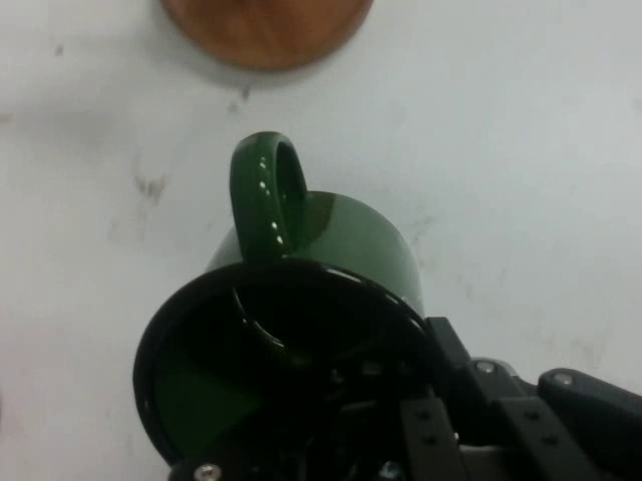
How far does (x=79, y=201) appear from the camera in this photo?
0.399 meters

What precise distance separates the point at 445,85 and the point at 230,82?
0.462 ft

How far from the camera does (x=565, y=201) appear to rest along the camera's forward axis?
1.206 ft

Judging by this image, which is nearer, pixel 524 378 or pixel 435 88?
pixel 524 378

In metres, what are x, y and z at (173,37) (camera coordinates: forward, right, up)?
(0.414, -0.101, 0.137)

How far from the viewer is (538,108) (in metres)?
0.380

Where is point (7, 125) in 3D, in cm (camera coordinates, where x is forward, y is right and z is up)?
(41.5, -21.3, 7.8)

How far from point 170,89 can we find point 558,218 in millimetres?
262

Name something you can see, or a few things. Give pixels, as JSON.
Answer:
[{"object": "green mug", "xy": [341, 250]}]

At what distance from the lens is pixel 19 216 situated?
0.402 metres

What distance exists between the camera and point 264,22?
15.85 inches

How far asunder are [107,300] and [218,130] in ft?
0.424

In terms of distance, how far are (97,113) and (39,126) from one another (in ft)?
0.134

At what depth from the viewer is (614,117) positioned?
37.5 centimetres

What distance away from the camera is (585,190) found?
1.206ft

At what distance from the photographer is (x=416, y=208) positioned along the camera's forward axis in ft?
1.230
